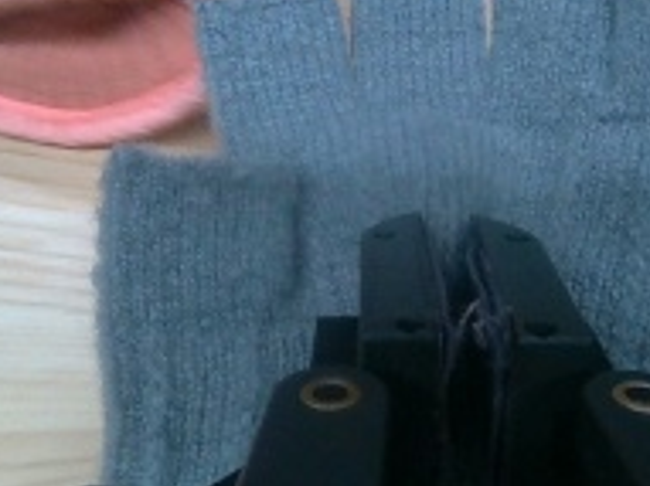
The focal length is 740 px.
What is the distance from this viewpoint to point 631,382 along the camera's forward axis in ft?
0.225

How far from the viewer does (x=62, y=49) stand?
0.177 m

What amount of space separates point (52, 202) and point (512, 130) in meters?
0.122

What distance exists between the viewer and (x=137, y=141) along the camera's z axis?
189mm

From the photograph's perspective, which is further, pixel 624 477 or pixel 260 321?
pixel 260 321

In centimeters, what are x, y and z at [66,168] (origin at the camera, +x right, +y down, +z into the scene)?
(-6.4, -1.9, 18.9)

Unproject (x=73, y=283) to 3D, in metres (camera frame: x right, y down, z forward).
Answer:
(-0.057, 0.009, 0.173)

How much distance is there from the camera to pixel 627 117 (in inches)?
3.95

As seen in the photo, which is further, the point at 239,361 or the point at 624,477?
the point at 239,361

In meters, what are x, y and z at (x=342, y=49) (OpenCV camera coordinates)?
(0.003, -0.030, 0.114)

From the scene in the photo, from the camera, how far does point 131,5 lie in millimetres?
169

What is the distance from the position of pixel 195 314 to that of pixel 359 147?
0.034 meters

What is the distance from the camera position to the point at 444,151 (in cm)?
10.8

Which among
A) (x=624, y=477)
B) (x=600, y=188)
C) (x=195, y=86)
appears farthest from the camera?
(x=195, y=86)

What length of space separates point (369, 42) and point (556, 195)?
0.037 m

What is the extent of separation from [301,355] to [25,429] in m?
0.085

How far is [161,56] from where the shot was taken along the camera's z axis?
17.3 centimetres

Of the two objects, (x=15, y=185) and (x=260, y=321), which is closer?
(x=260, y=321)

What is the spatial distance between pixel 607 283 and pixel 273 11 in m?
0.065

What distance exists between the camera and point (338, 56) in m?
0.114

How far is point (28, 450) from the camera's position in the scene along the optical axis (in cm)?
15.6

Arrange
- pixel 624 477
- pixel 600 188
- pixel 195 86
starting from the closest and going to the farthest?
pixel 624 477 < pixel 600 188 < pixel 195 86

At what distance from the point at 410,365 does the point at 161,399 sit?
0.149 ft
